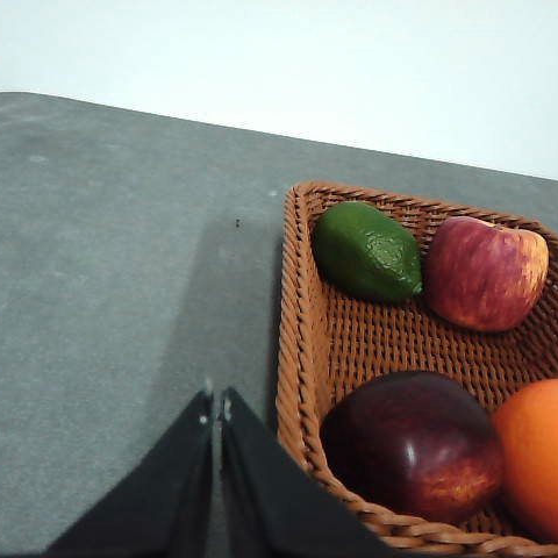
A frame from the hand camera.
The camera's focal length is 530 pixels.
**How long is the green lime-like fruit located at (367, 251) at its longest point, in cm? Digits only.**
8.3

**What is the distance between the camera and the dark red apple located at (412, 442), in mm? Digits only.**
194

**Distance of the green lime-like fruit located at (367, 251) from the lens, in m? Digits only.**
0.342

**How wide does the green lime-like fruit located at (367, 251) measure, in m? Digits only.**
0.058

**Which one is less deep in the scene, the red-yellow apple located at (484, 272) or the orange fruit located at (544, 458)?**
orange fruit

